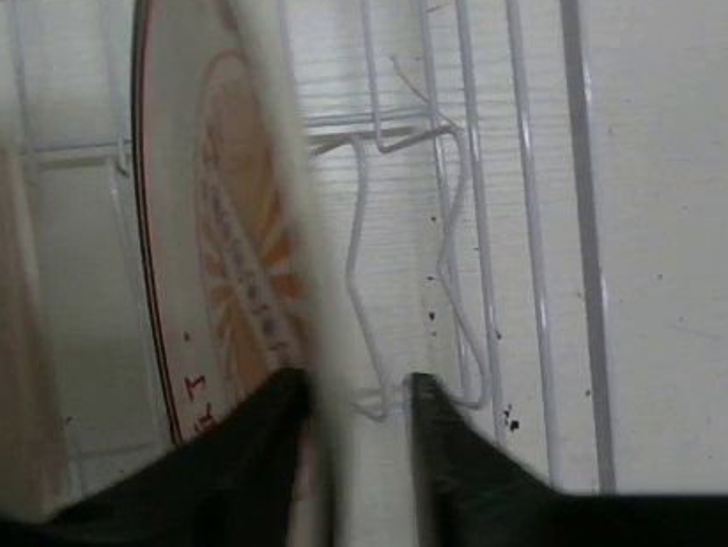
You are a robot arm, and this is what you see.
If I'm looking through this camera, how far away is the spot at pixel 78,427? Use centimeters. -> around 26.9 cm
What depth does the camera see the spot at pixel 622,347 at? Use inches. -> around 11.5 in
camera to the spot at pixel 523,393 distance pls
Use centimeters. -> around 28.9 cm
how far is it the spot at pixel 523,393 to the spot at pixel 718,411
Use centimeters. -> around 9.0 cm
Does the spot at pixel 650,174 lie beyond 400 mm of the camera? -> no
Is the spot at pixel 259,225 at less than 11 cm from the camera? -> no
